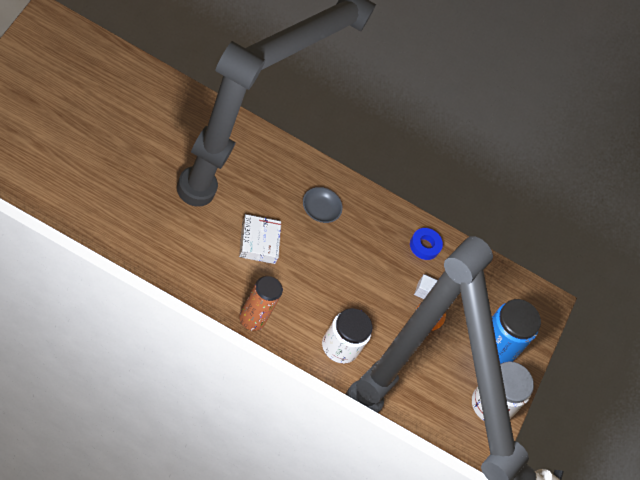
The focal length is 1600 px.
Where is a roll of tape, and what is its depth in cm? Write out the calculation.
Position in the image: (421, 249)
Opposite edges: (413, 235), (439, 252)
Apparent span = sqrt((439 - 413)**2 + (252 - 235)**2) = 31 px
Physical span ~ 6.5 cm
Distance = focal length * physical span / apparent span = 1600 * 6.5 / 31 = 335.5 cm
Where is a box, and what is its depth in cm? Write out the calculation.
Position in the image: (260, 239)
Opposite edges: (241, 237), (279, 241)
Apparent span = sqrt((279 - 241)**2 + (241 - 237)**2) = 38 px
Physical span ~ 7.6 cm
Distance = focal length * physical span / apparent span = 1600 * 7.6 / 38 = 320.0 cm
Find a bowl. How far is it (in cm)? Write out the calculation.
Position in the image: (322, 205)
Opposite edges: (303, 205), (341, 205)
Apparent span = 341 - 303 = 38 px
Physical span ~ 7.9 cm
Distance = focal length * physical span / apparent span = 1600 * 7.9 / 38 = 332.6 cm
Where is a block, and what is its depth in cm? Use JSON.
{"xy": [424, 286], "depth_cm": 319.5}
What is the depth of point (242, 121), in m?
3.31
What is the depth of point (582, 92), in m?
4.74
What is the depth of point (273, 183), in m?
3.26
